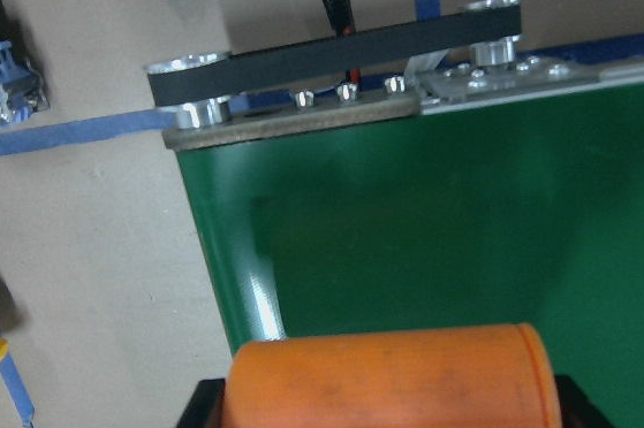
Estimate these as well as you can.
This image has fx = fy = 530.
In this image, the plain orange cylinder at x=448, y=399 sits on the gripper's right.
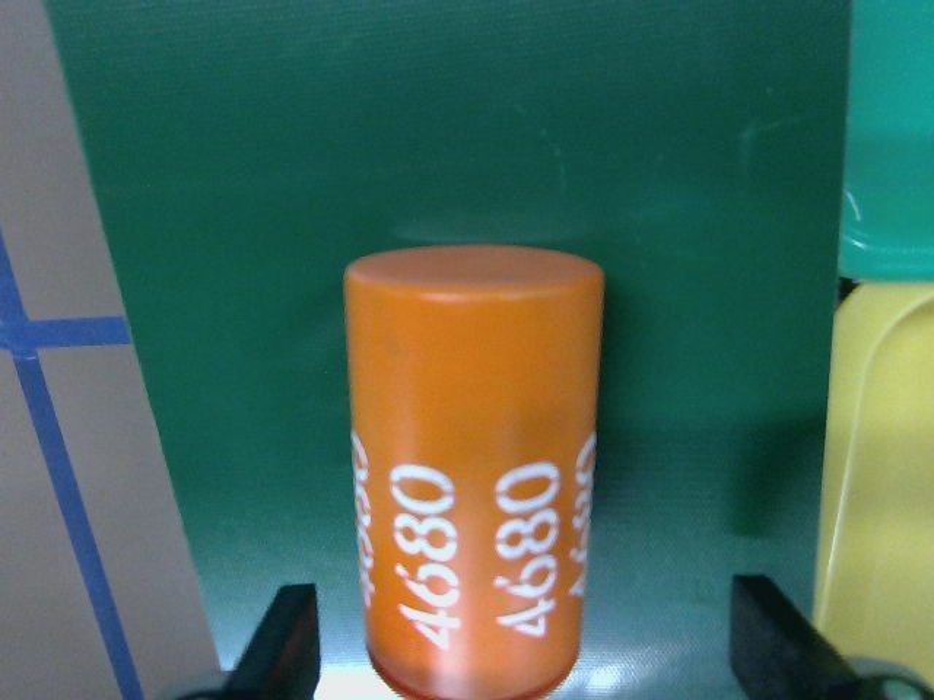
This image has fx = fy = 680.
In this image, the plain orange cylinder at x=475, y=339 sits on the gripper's left.
